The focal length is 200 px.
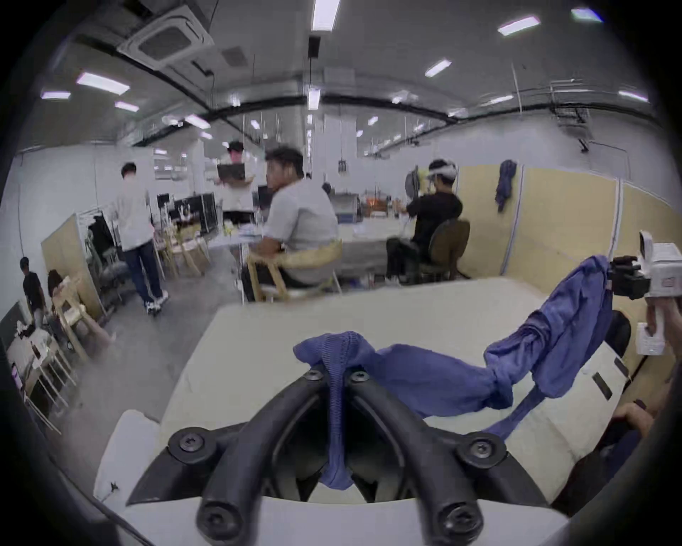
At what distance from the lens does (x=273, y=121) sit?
563.7 centimetres

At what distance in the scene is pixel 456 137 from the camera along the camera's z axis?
6215 mm

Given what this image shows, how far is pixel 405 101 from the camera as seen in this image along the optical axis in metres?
4.625

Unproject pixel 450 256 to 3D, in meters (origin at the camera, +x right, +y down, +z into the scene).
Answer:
(0.883, -0.146, 1.485)

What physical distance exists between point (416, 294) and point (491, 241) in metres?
1.431

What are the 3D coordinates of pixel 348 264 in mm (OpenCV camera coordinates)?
(73, -95, 2020)

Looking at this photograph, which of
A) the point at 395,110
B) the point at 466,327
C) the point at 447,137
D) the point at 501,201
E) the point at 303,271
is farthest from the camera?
the point at 447,137

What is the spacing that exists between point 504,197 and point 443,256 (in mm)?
951

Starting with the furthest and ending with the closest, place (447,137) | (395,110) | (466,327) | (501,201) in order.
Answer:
(447,137) → (395,110) → (501,201) → (466,327)

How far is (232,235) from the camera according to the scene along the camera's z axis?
1.388 m

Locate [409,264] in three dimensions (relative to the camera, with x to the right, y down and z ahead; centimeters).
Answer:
(61.0, -8.5, 175.6)

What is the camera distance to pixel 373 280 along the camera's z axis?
2161 millimetres

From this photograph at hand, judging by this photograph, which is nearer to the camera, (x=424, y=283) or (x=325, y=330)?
(x=325, y=330)

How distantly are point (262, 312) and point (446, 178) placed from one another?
1579 millimetres

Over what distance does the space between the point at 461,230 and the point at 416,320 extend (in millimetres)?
983

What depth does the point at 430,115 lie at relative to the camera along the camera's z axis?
16.103 feet

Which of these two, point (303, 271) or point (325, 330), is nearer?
point (325, 330)

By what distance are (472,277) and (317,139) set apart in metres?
6.207

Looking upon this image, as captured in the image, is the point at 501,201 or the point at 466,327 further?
the point at 501,201

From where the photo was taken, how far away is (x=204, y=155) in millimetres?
5446

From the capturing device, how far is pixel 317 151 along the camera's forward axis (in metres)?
5.809

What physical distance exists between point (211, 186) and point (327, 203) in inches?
290.37

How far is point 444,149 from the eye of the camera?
279.23 inches
